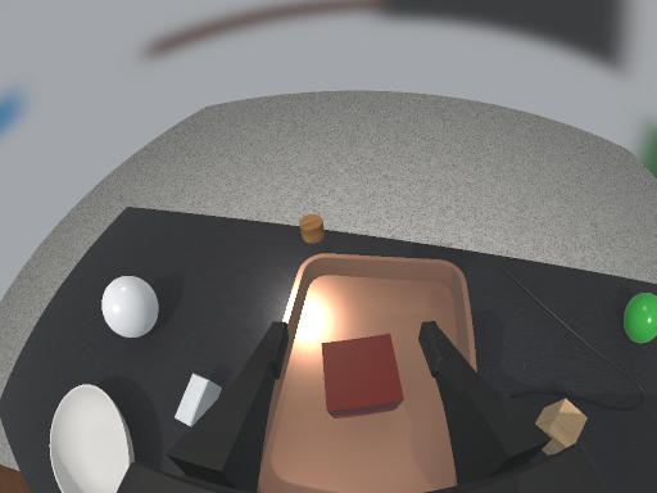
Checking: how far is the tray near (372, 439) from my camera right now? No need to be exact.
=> 15 centimeters
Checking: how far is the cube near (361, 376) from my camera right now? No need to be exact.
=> 15 centimeters
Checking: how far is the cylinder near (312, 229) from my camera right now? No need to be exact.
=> 29 centimeters
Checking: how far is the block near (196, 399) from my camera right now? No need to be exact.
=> 16 centimeters
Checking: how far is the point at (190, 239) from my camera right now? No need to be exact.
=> 34 centimeters
